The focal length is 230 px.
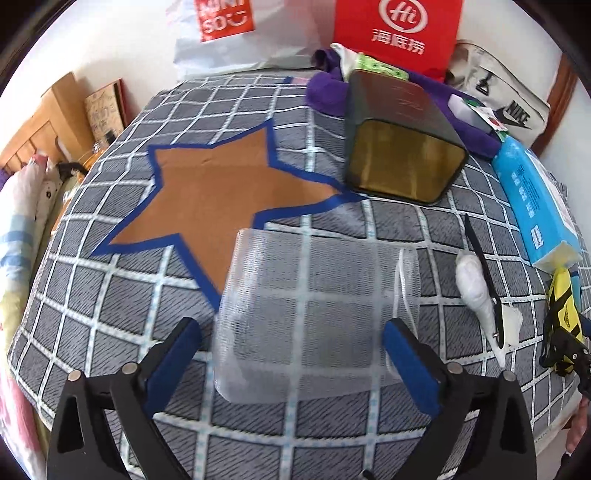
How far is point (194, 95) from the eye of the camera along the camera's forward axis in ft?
0.758

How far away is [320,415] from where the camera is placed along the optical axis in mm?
91

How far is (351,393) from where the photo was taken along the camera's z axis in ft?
0.316

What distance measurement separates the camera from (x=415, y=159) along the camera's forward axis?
0.397 ft

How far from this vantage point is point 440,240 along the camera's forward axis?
13.8 cm

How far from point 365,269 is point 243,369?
3.38 inches

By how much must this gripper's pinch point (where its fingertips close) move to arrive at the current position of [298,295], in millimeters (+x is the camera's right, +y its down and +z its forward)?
(4, -14, -12)

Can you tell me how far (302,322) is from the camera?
0.112 metres

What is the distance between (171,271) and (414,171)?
0.169 m

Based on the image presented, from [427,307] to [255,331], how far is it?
3.91 inches

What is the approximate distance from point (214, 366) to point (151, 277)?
0.216 ft

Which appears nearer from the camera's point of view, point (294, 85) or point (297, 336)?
point (297, 336)

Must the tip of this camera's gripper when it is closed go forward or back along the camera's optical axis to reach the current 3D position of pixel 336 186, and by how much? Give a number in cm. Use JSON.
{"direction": "forward", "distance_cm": 2.5}

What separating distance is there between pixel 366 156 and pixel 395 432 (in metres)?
0.165

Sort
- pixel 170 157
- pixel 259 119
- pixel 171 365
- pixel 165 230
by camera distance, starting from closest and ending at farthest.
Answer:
pixel 171 365
pixel 165 230
pixel 170 157
pixel 259 119

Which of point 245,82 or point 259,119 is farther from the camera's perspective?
point 245,82

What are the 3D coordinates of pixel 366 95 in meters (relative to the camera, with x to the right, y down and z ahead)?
(0.051, -0.111, 0.121)

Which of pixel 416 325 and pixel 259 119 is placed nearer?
pixel 416 325

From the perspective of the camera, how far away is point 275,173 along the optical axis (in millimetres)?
159

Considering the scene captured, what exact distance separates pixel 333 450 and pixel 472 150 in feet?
1.083

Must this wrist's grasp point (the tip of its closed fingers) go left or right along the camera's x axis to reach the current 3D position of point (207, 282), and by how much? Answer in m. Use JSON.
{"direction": "left", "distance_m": 0.047}

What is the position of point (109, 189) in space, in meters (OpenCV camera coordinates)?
(-0.164, -0.060, 0.148)

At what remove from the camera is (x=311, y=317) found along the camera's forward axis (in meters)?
0.113

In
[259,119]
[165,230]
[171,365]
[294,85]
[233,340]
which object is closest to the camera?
[171,365]

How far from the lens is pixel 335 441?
0.276 feet

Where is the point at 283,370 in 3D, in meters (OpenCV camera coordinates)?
(-0.004, 0.056, 0.102)

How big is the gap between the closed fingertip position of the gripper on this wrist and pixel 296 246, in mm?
41
